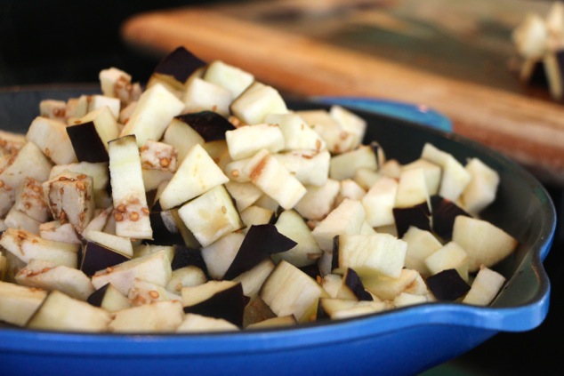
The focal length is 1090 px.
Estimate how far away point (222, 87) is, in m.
0.500
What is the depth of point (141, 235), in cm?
42.1
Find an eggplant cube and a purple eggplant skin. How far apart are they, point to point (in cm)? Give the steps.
Eggplant cube: pixel (128, 189), depth ≈ 42.8 cm
Purple eggplant skin: pixel (258, 248), depth ≈ 41.8 cm
Offset across the image ≈ 5.6 cm
Depth offset = 42.8 − 41.8 = 1.0 cm
Straight-line distance = √(offset across the image² + depth offset²) = √(5.6² + 1.0²) = 5.7 cm
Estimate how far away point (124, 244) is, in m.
0.422
